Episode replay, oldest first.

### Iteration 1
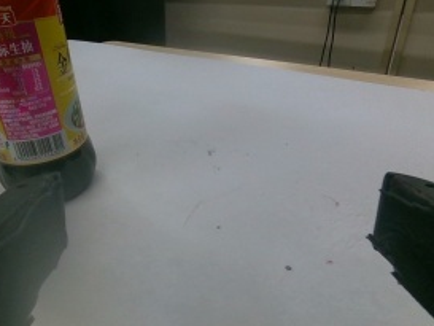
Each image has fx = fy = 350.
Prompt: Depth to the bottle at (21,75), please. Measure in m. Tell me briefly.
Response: I'd say 0.177 metres.

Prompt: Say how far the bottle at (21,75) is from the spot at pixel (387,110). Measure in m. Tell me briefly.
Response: I'd say 0.316 metres.

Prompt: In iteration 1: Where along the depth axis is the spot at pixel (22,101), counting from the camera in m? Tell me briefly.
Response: The spot at pixel (22,101) sits about 0.183 metres away.


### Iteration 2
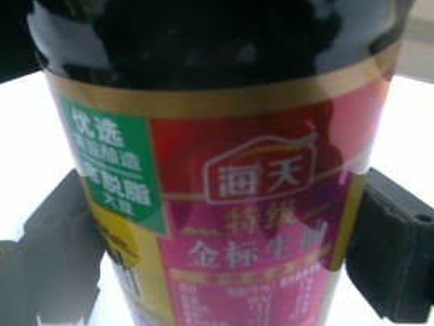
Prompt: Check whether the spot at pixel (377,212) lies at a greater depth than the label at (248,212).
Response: Yes.

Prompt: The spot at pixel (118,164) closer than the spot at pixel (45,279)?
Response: Yes.

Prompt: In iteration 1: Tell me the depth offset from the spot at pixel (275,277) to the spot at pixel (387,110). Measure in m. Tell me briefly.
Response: by 0.169 metres

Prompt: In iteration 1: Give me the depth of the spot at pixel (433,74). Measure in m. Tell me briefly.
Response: I'd estimate 1.345 metres.

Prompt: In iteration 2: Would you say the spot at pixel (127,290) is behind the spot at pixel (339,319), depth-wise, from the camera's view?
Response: No.

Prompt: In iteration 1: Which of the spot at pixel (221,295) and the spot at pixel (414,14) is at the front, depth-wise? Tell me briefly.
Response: The spot at pixel (221,295).

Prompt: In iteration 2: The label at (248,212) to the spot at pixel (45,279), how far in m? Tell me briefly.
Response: Roughly 0.048 metres.

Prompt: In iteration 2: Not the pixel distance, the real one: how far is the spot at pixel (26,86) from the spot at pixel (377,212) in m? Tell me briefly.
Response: It's about 0.412 metres.

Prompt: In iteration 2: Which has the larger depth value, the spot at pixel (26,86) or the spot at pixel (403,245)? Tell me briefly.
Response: The spot at pixel (26,86) is deeper.

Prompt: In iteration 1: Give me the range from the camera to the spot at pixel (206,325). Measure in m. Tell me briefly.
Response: I'd say 0.153 metres.

